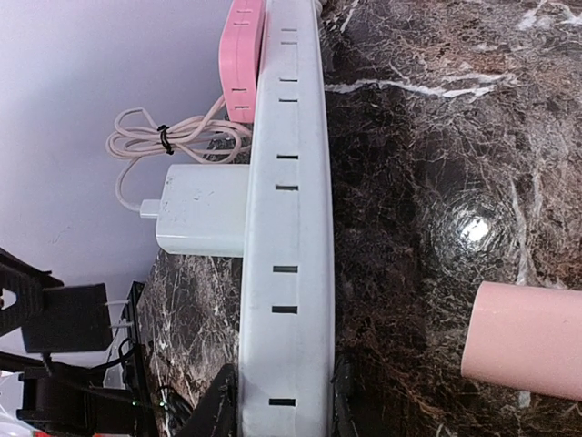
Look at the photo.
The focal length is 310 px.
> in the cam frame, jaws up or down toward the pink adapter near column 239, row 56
Up.
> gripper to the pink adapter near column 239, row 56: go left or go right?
Left.
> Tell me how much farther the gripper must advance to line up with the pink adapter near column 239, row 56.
Approx. 8.3 cm.
